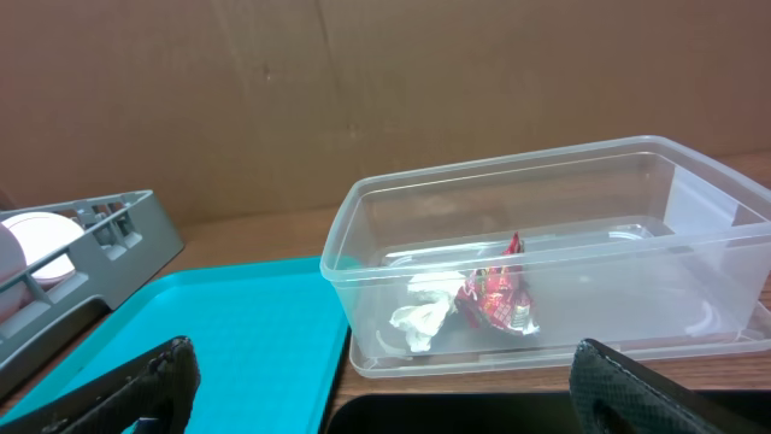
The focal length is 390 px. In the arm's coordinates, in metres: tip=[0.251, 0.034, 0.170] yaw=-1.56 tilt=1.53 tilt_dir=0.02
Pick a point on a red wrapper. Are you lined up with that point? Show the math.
Red wrapper: pixel (494, 301)
Spot straight below the gripper: below the image
Offset right in the image ≈ 0.056 m
Offset up in the image ≈ 0.155 m
Image right, in the arm's axes = (cos(yaw), sin(yaw)) = (cos(-1.56), sin(-1.56)) = (0.011, -1.000)
Image up, in the arm's axes = (-sin(yaw), cos(yaw)) = (1.000, 0.011)
Move = offset right × image right + offset up × image up = 0.056 × (0.011, -1.000) + 0.155 × (1.000, 0.011) = (0.156, -0.054) m
Goal = tip + move = (0.251, 0.034) + (0.156, -0.054) = (0.407, -0.020) m
Distance to move = √(0.156² + (-0.054)²) = 0.165 m
Lined up (within 0.02 m)? 0.165 ≥ 0.02, so no
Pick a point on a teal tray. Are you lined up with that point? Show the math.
Teal tray: pixel (258, 314)
Spot straight below the gripper: below the image
Offset right in the image ≈ -0.179 m
Offset up in the image ≈ 0.263 m
Image right, in the arm's axes = (cos(yaw), sin(yaw)) = (cos(-1.56), sin(-1.56)) = (0.011, -1.000)
Image up, in the arm's axes = (-sin(yaw), cos(yaw)) = (1.000, 0.011)
Move = offset right × image right + offset up × image up = -0.179 × (0.011, -1.000) + 0.263 × (1.000, 0.011) = (0.261, 0.182) m
Goal = tip + move = (0.251, 0.034) + (0.261, 0.182) = (0.512, 0.216) m
Distance to move = √(0.261² + 0.182²) = 0.318 m
Lined up (within 0.02 m)? 0.318 ≥ 0.02, so no
